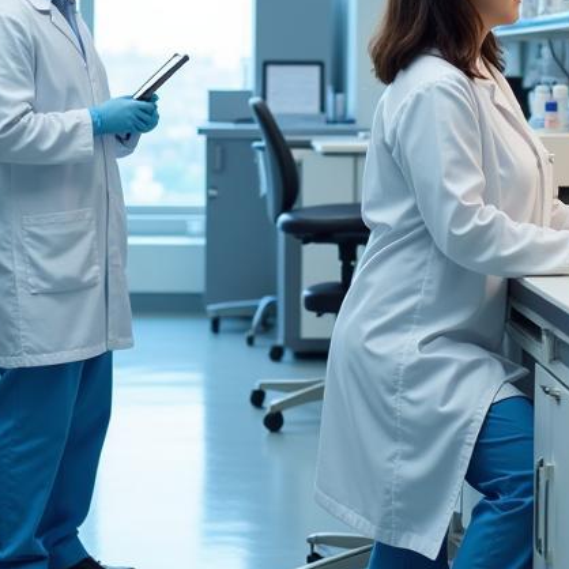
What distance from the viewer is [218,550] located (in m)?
3.31

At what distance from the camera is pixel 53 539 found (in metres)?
3.01

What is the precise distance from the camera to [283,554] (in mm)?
3278

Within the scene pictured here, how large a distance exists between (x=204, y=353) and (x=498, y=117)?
3.51 meters

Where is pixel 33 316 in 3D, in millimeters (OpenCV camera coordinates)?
(-489, 62, 2731)

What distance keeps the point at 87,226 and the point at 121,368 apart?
8.37 feet

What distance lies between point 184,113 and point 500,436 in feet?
16.4

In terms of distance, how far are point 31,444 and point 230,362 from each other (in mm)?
2656

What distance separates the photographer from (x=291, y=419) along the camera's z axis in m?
4.58

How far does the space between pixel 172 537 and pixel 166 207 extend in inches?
146

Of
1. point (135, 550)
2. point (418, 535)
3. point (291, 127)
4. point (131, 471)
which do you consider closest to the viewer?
point (418, 535)

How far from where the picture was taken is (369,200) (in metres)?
2.26

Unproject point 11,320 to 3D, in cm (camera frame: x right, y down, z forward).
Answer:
(-53, 7, 273)

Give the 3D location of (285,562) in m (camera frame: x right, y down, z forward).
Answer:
(0.00, 0.62, 3.22)

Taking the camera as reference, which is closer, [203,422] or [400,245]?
[400,245]

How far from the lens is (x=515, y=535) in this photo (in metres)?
2.09

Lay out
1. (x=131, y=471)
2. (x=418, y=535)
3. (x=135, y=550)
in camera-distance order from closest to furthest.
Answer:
1. (x=418, y=535)
2. (x=135, y=550)
3. (x=131, y=471)

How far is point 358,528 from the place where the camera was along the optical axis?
223 cm

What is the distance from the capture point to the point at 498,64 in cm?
235

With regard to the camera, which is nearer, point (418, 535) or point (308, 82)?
point (418, 535)

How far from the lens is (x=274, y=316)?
6120mm

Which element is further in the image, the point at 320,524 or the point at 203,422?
the point at 203,422

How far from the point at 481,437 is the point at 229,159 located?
4.05 m
